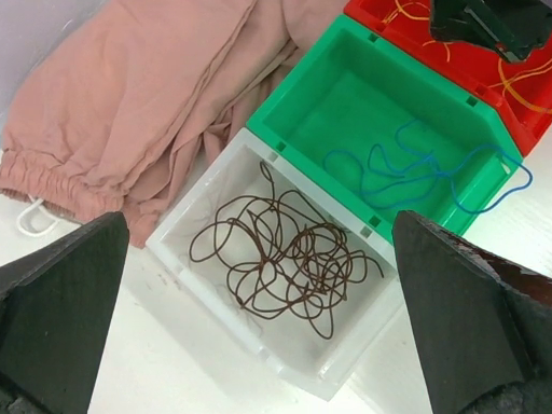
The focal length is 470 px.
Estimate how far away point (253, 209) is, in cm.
41.7
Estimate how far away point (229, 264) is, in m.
0.410
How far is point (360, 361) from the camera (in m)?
0.381
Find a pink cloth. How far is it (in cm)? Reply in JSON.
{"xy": [151, 84], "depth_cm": 41.1}
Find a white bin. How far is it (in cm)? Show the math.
Location: (313, 361)
Edges: (189, 193), (372, 340)
Apparent size = √((372 − 189)² + (340 − 193)²) = 235 px
True size ≈ 17.9 cm
Depth = focal length × true size / apparent size = 470 × 17.9 / 235 = 35.8 cm
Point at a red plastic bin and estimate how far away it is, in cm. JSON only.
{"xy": [548, 90], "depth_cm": 35.8}
